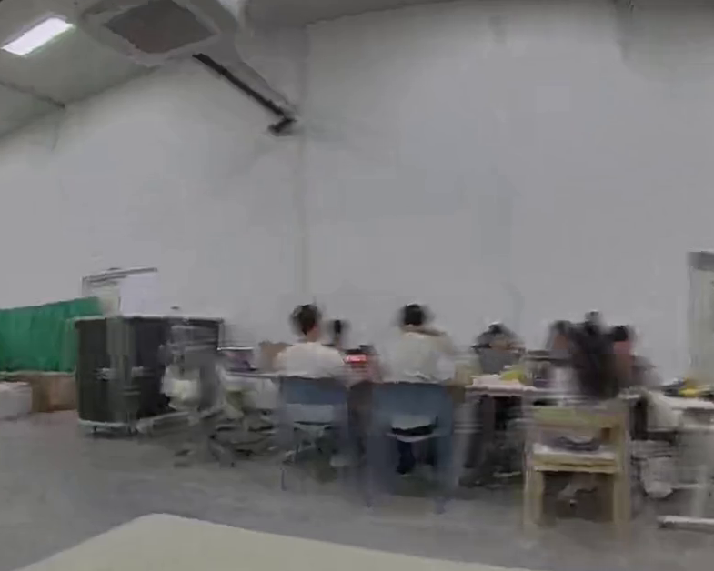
<question>Of the point at (x=194, y=375) and the point at (x=254, y=304), which has the smaller depth? Tell me briefly.</question>
<answer>The point at (x=194, y=375), I think.</answer>
<question>Camera-to-point at (x=92, y=445) range (m)? Tell me briefly.</question>
<answer>It's 4.55 meters away.</answer>
<question>Guess how far the point at (x=598, y=369) is from the lens. I need it in m. Tell me briefly.</question>
<answer>Close to 2.45 meters.</answer>
